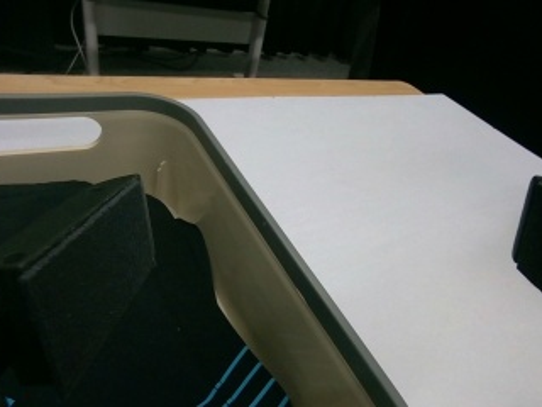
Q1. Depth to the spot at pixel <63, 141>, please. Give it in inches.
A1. 13.7 inches

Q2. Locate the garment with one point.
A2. <176, 338>

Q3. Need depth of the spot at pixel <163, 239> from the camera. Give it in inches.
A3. 10.3 inches

